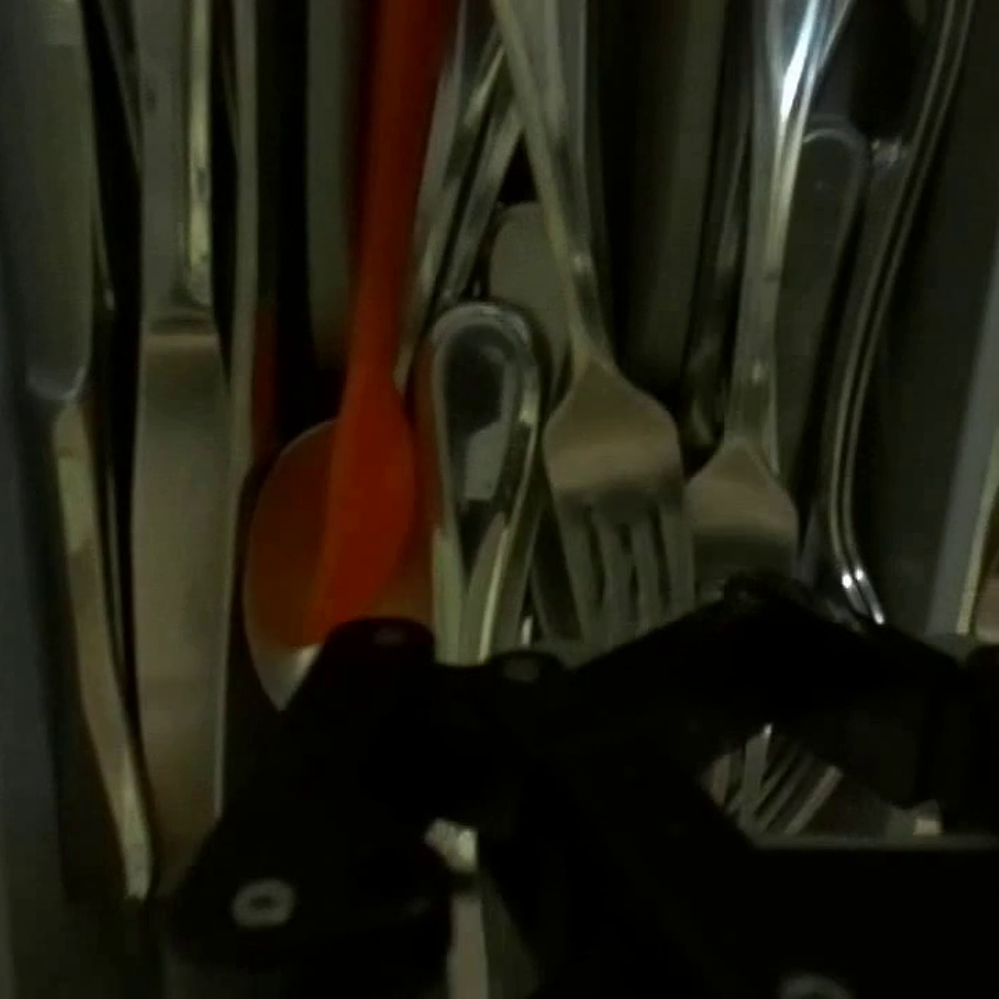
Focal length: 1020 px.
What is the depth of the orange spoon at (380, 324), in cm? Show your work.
True size ≈ 10.3 cm
Opposite edges: (305, 644), (432, 106)
Size in pixels = √((432 - 305)² + (644 - 106)²) = 553 px
Distance = focal length · true size / size in pixels = 1020 · 10.3 / 553 = 19.0 cm
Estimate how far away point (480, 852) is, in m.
0.119
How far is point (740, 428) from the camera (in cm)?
20.3
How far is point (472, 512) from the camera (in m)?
0.201
